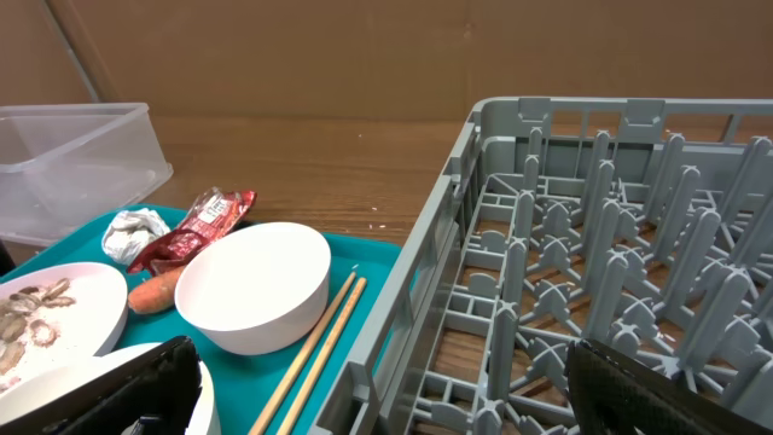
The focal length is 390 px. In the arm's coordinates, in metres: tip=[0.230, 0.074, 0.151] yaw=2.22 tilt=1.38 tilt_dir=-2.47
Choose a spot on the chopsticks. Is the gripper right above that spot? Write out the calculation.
Chopsticks: at (330, 341)
Where the gripper would land: below the picture
Gap right in the picture ≈ -0.058 m
Gap up in the picture ≈ 0.127 m
Picture right, in the arm's axes = (cos(yaw), sin(yaw)) = (cos(2.22), sin(2.22)) = (-0.605, 0.797)
Picture up, in the arm's axes = (-sin(yaw), cos(yaw)) = (-0.797, -0.605)
Move = gap right × picture right + gap up × picture up = -0.058 × (-0.605, 0.797) + 0.127 × (-0.797, -0.605) = (-0.066, -0.123) m
New position = tip + move = (0.230, 0.074) + (-0.066, -0.123) = (0.164, -0.049) m
Distance to move = √((-0.066)² + (-0.123)²) = 0.140 m
Lined up (within 0.02 m)? 0.140 ≥ 0.02, so no
